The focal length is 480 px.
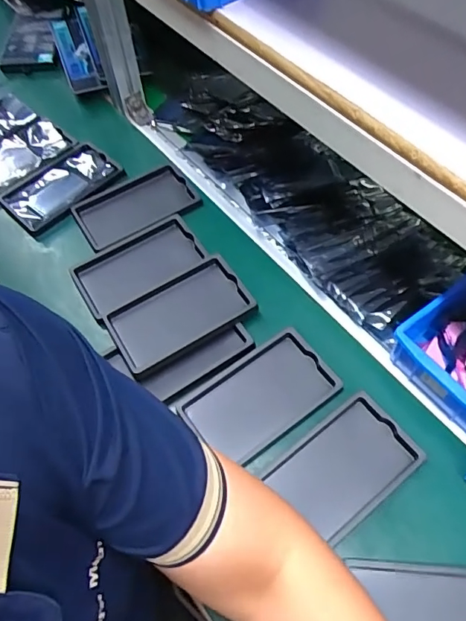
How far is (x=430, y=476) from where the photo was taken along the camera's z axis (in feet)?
1.54

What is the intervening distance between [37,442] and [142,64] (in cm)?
72.4

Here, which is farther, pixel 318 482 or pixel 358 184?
pixel 358 184

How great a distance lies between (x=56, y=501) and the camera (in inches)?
8.89

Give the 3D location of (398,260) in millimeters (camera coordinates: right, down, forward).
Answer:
(198, -60, 579)

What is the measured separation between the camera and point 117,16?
662 millimetres

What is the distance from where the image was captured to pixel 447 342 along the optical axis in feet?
1.74

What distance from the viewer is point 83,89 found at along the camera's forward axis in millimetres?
772

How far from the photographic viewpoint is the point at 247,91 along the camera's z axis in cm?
72.3

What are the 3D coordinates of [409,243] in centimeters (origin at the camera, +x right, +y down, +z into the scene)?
(21.2, -8.1, 58.4)

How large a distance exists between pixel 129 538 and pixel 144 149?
0.58 metres

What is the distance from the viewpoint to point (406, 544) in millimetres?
440

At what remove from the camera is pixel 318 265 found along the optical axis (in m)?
0.58

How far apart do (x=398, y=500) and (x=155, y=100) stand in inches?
26.70

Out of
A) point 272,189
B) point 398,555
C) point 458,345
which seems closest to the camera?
point 398,555

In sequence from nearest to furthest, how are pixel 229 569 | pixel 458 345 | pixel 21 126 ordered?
pixel 229 569, pixel 458 345, pixel 21 126

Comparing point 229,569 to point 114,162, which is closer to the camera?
point 229,569

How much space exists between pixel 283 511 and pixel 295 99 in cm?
36.9

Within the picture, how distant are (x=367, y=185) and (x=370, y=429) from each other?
0.35 m

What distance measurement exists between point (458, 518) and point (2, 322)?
437 millimetres

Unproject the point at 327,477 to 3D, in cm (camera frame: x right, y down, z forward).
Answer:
(9.4, 16.5, 47.8)

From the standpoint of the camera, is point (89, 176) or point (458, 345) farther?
point (89, 176)

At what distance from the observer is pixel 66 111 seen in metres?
0.78
